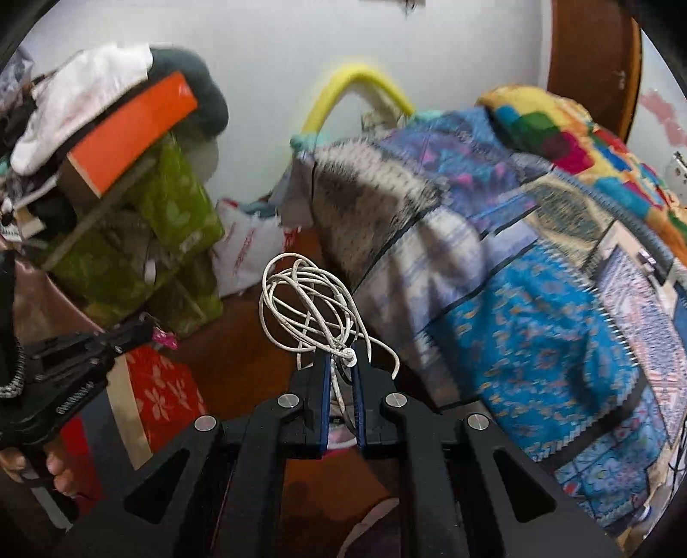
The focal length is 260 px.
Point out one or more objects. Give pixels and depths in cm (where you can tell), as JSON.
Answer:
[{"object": "tangled white earphone cable", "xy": [309, 305]}, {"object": "pink scrap", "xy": [165, 339], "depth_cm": 18.4}]

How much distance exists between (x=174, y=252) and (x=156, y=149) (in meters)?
0.23

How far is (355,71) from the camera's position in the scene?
77.3cm

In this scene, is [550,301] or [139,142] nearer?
[550,301]

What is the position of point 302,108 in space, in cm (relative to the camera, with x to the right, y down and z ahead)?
(-12.1, -66.1, 83.5)

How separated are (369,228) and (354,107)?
35.10 inches

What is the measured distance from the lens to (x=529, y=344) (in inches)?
8.74

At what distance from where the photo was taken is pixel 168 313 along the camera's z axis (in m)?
0.67

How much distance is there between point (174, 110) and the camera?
1.045 ft

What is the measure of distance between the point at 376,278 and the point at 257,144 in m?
0.80

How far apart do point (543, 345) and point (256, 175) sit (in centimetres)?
101.9

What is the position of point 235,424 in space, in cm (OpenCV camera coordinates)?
(-3.0, 4.2, 6.7)

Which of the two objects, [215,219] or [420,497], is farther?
[215,219]

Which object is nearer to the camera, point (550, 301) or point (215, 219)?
point (550, 301)

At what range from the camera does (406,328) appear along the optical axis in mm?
324

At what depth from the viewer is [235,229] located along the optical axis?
74.5 centimetres

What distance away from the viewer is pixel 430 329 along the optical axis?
1.018ft

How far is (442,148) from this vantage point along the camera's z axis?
0.36 metres
